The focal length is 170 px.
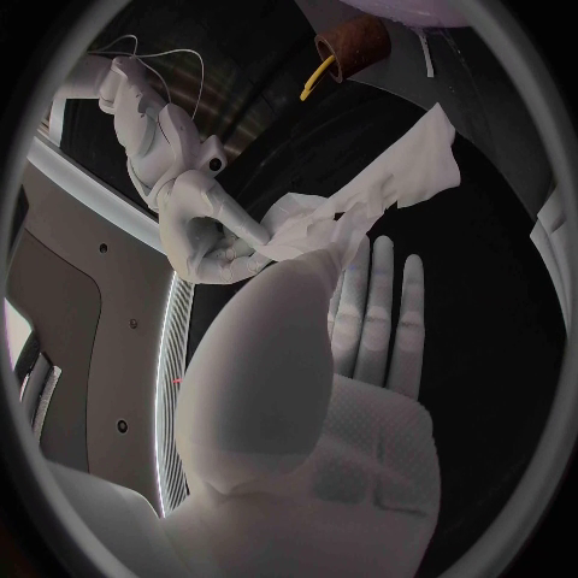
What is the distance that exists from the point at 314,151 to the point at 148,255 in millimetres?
1442

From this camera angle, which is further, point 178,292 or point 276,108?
point 178,292

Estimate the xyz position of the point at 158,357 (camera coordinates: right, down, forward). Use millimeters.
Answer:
(-1015, 407, 970)

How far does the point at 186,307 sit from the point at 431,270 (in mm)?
1634

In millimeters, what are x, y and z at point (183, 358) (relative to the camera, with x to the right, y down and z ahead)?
(-881, 443, 1128)

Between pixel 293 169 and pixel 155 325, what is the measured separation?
1.35m

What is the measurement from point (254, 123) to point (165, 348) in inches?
58.80

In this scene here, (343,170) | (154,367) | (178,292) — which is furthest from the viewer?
(178,292)

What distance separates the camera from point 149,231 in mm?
1111

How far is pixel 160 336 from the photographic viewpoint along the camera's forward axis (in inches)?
40.63

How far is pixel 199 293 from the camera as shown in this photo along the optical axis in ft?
4.26

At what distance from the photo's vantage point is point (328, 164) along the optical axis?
2.272 ft

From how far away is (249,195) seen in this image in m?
1.13

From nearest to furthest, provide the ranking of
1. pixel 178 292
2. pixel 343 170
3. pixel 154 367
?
pixel 343 170 < pixel 154 367 < pixel 178 292

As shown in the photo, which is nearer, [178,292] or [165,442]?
[165,442]

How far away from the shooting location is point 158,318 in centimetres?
105.6

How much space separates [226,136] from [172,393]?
61.74 inches

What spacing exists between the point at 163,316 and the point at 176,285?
0.856 ft

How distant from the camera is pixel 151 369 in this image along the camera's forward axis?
2.937ft

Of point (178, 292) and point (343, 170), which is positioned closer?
point (343, 170)

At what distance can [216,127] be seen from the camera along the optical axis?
2.793 feet

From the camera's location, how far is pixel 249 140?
0.98 metres

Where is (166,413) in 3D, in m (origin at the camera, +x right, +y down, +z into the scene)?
(-0.913, 0.723, 0.866)
